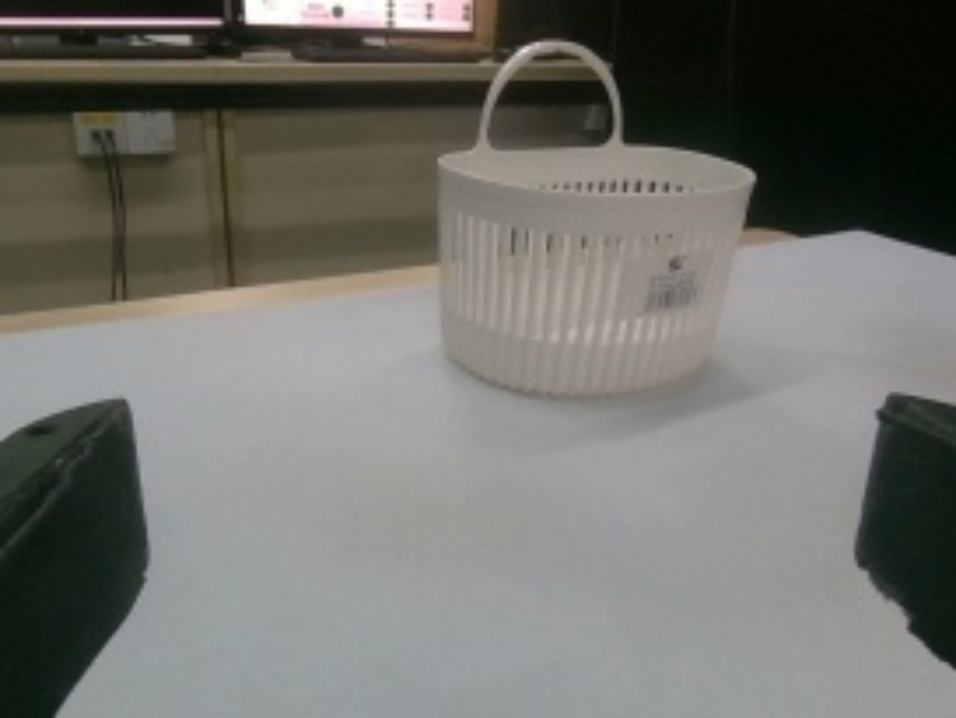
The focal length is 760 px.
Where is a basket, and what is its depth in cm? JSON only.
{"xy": [593, 264], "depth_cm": 33.1}
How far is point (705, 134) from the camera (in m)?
1.380
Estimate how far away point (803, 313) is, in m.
0.482
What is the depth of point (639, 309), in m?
0.343
